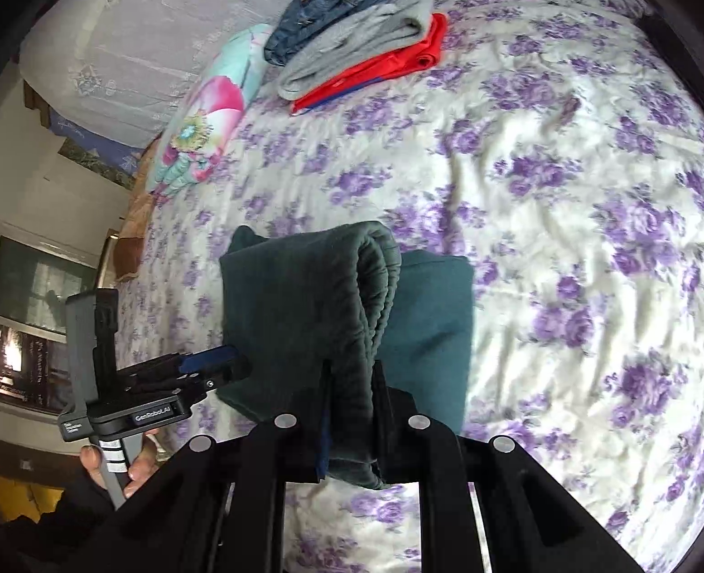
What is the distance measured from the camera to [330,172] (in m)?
0.282

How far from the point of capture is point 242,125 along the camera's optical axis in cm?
46.8

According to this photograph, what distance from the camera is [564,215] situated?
0.145 meters

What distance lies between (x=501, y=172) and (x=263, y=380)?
9.11 inches

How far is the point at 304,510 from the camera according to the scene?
18.7 cm

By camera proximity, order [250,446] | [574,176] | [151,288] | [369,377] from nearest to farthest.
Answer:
[250,446] < [369,377] < [574,176] < [151,288]

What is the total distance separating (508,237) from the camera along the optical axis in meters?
0.167

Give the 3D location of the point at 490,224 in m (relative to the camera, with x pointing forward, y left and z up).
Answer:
(0.177, -0.098, 0.044)

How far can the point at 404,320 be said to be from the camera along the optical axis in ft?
0.572

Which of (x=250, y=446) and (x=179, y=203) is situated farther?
(x=179, y=203)

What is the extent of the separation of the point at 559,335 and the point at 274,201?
31.9 cm

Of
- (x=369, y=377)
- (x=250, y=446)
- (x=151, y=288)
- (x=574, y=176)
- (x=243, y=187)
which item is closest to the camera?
(x=250, y=446)

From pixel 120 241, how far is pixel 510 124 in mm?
977

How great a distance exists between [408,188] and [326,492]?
0.264 meters

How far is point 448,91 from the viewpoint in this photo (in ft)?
0.739

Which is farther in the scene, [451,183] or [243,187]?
[243,187]

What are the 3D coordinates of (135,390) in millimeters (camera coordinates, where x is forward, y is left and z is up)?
(111, 120, -56)

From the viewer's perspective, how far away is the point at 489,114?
19.3 cm

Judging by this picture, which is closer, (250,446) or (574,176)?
(250,446)

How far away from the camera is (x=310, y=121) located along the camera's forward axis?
33.7 cm

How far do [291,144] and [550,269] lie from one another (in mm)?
341

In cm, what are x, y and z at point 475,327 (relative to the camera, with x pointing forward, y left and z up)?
(16.6, -8.0, -2.6)

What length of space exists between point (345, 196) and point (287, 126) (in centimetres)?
21.3
